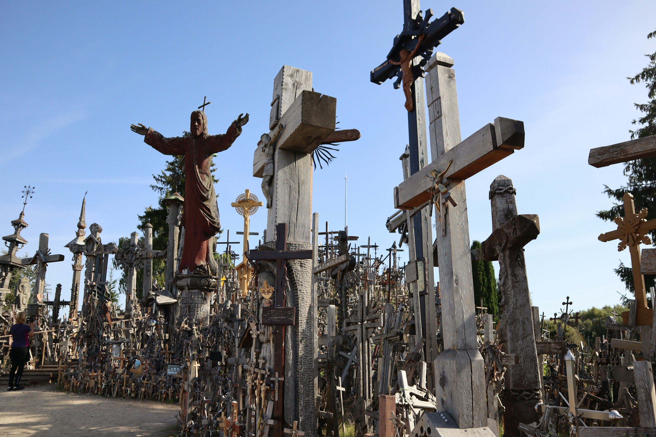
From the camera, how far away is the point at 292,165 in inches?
200

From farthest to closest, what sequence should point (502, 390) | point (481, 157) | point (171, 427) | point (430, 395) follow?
point (171, 427)
point (502, 390)
point (430, 395)
point (481, 157)

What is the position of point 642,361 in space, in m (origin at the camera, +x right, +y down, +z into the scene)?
(2.29, 1.04, 3.32)

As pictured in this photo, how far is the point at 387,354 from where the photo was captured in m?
6.14

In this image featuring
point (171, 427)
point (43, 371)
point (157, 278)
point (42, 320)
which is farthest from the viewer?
point (157, 278)

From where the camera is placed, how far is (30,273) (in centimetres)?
4334

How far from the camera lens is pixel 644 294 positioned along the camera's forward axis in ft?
15.6

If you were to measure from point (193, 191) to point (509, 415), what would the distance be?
11387 mm

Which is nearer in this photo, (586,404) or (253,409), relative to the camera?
(253,409)

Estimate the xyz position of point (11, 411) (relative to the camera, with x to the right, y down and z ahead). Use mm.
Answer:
(-6382, 3888, 9619)

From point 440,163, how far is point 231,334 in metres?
8.56

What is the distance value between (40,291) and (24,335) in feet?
25.8

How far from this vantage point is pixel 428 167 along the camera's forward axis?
11.5ft

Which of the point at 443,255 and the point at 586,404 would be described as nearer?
the point at 443,255

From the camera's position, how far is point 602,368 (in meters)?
8.44

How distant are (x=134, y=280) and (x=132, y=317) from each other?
482 cm

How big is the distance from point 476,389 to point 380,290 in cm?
1644

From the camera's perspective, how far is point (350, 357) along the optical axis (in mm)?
8214

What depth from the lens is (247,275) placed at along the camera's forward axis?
846 centimetres

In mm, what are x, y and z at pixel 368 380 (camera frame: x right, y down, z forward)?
(653, 2594, 7445)

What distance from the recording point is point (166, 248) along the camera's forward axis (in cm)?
2189

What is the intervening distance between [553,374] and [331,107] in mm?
7845

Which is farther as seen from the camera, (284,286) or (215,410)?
(215,410)
